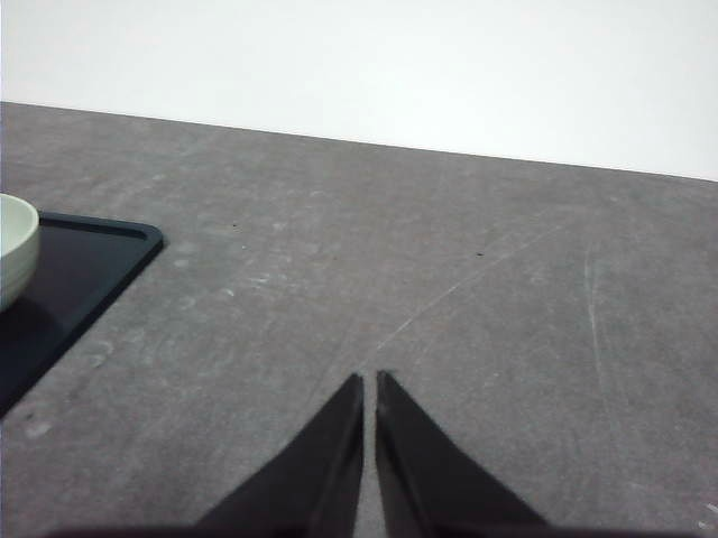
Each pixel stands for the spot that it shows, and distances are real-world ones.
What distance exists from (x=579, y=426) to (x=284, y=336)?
0.619ft

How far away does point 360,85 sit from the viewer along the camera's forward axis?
2.202 ft

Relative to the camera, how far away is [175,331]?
0.334 metres

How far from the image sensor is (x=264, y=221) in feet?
1.575

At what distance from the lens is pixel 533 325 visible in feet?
1.222

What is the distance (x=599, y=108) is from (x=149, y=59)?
0.594m

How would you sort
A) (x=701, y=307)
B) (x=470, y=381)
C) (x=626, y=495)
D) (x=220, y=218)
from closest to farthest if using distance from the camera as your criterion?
(x=626, y=495)
(x=470, y=381)
(x=701, y=307)
(x=220, y=218)

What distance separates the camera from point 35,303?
341mm

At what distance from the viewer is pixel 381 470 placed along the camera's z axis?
105mm

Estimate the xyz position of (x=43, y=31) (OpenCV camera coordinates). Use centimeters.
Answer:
(-43.3, -31.4, 67.3)

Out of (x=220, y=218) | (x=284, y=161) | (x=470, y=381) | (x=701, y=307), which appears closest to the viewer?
(x=470, y=381)

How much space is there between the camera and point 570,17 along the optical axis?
1.993ft

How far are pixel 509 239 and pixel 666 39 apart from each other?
0.352 metres

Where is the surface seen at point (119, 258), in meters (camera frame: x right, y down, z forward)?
(-0.194, -0.007, 0.397)

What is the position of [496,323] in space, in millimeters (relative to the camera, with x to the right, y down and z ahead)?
(93, 41, 371)

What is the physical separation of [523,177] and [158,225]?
433 millimetres

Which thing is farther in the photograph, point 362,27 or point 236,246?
point 362,27

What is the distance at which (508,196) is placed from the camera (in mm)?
585

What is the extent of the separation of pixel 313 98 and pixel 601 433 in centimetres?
55.0

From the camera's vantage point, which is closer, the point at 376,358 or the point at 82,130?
the point at 376,358

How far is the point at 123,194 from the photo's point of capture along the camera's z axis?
503 millimetres

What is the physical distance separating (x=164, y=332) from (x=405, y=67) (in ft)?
1.560

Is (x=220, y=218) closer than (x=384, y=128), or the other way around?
(x=220, y=218)
